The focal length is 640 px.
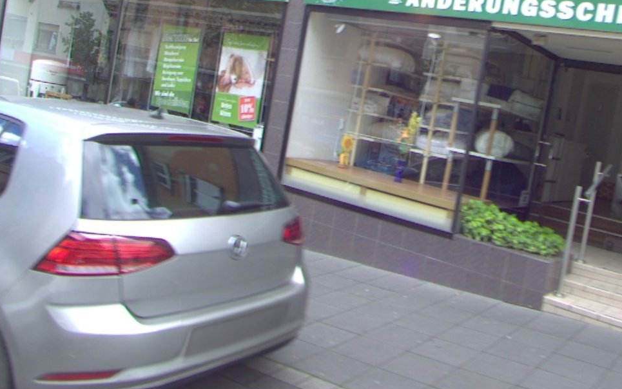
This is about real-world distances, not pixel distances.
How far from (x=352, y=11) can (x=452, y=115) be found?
1.81 m

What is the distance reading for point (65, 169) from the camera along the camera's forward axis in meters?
2.85

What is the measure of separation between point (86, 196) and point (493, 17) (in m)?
4.37

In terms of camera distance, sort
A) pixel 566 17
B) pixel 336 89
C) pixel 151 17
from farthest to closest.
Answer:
pixel 151 17 → pixel 336 89 → pixel 566 17

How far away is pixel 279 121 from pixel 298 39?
954 millimetres

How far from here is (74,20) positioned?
12.5 m

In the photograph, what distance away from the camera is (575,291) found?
584 cm

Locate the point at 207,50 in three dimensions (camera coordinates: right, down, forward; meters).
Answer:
(-1.56, -2.13, 9.90)

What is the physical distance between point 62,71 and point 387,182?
721 centimetres

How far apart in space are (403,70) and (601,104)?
630 cm

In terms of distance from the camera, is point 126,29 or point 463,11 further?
point 126,29

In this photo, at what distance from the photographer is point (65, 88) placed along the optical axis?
1180 cm

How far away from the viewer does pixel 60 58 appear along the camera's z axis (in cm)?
1243

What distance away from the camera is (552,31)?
560 cm

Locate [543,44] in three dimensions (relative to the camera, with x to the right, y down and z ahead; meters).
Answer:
(2.25, -1.39, 5.86)

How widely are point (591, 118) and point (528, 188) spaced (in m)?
5.39

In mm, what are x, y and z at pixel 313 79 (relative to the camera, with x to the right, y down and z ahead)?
(45, -1345, 7676)

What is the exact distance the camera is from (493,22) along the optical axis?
5836 millimetres

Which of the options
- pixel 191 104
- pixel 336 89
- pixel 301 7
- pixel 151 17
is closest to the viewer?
pixel 301 7

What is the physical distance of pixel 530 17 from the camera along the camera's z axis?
18.6ft

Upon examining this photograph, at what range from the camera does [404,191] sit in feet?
21.7

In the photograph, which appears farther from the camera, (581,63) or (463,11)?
(581,63)

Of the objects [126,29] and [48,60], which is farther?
[48,60]
